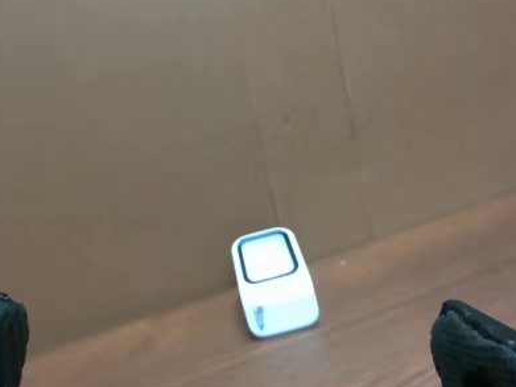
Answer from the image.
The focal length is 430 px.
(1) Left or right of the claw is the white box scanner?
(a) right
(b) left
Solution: a
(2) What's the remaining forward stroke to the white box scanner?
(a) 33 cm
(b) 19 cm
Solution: a
